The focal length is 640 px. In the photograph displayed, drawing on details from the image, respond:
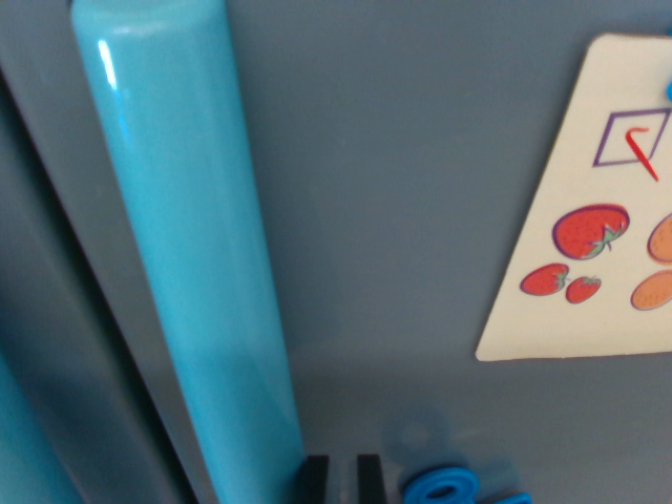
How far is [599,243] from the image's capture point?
0.459 ft

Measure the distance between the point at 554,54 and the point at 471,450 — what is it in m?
0.11

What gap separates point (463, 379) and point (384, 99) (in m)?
0.08

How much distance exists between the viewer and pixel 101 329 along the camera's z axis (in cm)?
13.1

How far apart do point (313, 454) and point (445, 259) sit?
0.07 metres

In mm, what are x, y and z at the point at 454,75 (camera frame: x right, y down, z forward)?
(20, -32, 114)

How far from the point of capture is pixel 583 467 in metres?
0.20

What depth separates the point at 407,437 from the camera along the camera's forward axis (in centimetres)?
17.1

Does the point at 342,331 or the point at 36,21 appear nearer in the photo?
the point at 36,21

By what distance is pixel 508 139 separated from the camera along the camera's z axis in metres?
0.12

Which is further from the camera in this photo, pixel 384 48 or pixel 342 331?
pixel 342 331

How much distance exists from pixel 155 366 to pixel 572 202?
0.09m

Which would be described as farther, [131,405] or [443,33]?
[131,405]

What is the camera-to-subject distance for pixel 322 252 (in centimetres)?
12.9

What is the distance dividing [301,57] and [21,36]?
0.142 ft

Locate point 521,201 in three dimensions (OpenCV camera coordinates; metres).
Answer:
(0.037, -0.012, 0.130)

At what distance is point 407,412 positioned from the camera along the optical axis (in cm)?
16.4

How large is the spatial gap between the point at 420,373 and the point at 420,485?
0.143ft

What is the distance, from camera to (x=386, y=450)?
0.566ft

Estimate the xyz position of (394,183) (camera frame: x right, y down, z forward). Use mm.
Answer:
(10, -15, 123)

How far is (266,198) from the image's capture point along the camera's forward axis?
11.9 centimetres
